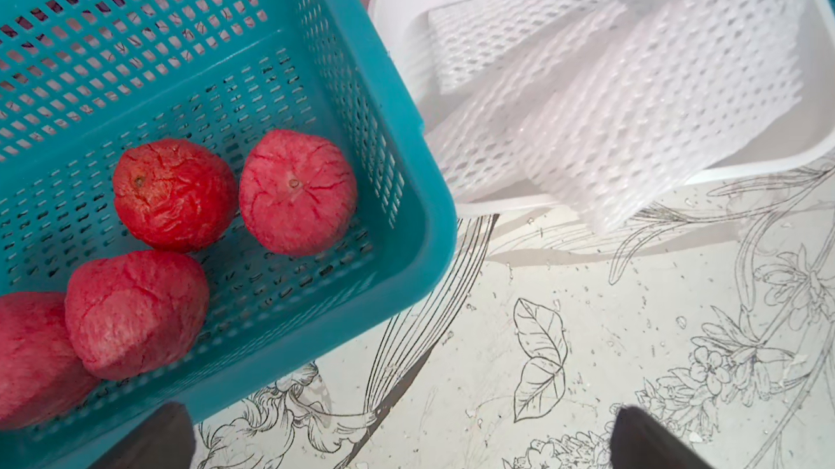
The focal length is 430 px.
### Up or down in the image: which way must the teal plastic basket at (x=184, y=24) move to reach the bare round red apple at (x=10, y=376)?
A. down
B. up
A

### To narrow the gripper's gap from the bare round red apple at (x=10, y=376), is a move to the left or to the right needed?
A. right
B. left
B

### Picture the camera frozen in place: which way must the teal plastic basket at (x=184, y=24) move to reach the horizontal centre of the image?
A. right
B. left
A

